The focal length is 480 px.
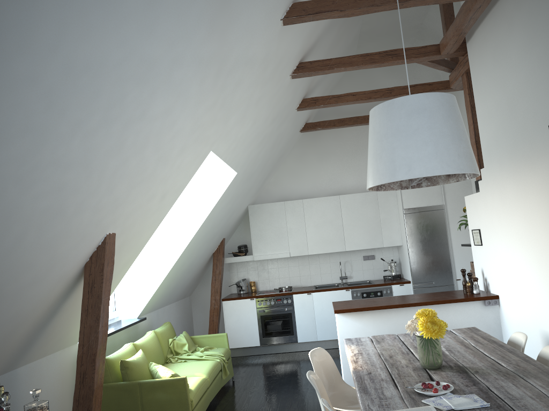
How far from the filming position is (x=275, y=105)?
548cm

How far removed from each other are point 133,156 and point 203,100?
765 mm

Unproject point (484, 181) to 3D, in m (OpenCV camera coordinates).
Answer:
(2.16, -0.25, 4.89)

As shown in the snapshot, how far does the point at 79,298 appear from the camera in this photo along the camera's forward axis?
12.3ft

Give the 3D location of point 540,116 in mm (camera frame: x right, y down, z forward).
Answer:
(2007, -673, 3586)

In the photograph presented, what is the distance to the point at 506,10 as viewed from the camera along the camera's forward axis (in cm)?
396

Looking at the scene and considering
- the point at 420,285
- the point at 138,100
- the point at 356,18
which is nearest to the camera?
the point at 138,100

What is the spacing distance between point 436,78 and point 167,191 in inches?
232

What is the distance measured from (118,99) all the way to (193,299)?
616 cm

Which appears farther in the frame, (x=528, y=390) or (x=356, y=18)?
(x=356, y=18)

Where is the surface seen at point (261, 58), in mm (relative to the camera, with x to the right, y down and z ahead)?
(-113, -1262, 4078)

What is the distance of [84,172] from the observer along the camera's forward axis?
2.65 meters

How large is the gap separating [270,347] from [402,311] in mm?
2980

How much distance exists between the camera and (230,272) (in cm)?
821

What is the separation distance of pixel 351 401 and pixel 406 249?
13.0 feet

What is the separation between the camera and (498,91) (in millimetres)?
4295

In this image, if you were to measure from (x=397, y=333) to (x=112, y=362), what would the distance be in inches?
111

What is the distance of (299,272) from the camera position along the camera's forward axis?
26.6 ft

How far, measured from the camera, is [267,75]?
178 inches

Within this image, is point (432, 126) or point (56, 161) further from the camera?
point (432, 126)

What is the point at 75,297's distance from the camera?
3.66 m

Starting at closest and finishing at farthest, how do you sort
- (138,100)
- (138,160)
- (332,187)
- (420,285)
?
(138,100) < (138,160) < (420,285) < (332,187)

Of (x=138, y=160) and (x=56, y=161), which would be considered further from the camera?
(x=138, y=160)
